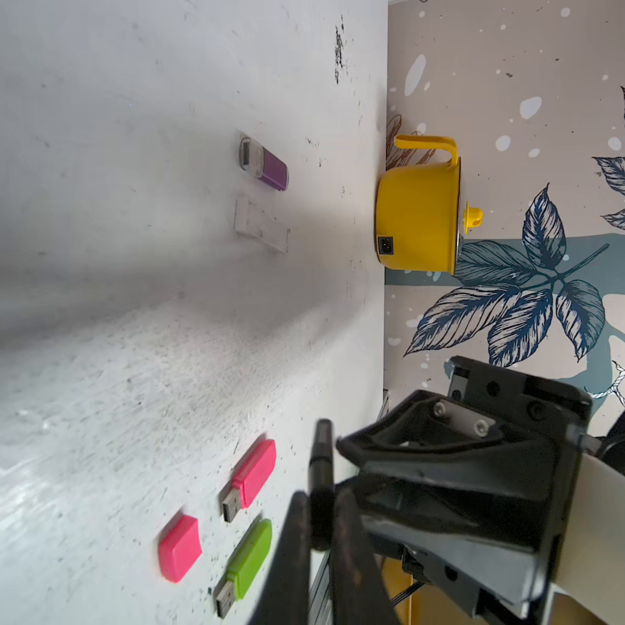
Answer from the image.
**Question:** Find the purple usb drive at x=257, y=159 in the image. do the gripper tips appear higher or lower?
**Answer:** lower

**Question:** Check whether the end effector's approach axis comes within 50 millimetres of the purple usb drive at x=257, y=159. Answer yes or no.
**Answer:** no

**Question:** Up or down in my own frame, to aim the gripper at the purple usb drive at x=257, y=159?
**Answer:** up

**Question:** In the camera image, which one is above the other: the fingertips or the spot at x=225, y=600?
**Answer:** the fingertips

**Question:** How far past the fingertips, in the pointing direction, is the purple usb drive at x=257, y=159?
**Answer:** 155 millimetres

